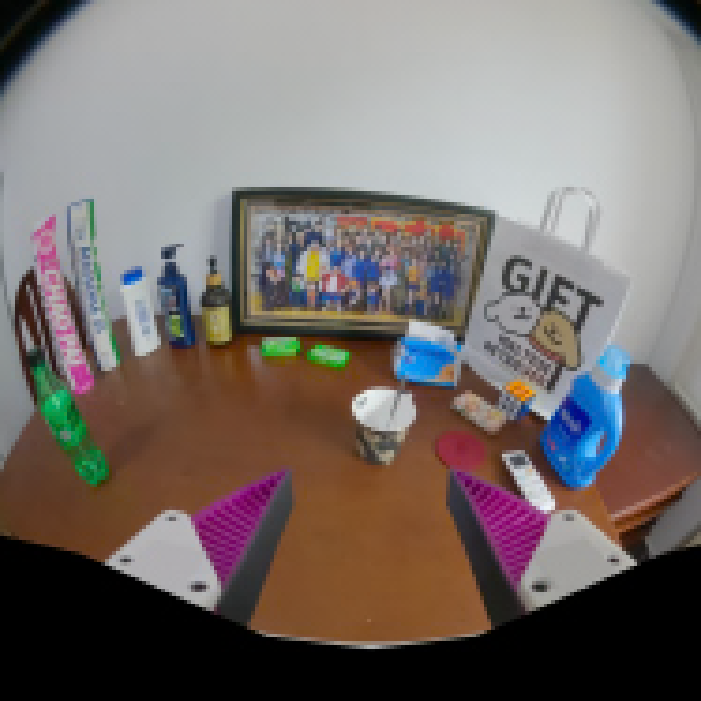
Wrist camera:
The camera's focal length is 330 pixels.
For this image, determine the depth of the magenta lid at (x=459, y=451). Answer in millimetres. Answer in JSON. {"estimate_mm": 523}
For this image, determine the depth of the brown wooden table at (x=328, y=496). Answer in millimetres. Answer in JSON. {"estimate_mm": 445}
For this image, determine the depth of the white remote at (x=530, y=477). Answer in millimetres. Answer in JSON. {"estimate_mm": 454}
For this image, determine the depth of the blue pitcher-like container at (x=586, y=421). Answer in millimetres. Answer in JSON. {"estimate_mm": 418}
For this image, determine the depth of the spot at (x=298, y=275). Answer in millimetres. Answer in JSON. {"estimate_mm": 752}
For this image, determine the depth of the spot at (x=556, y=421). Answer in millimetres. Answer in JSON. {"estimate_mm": 492}
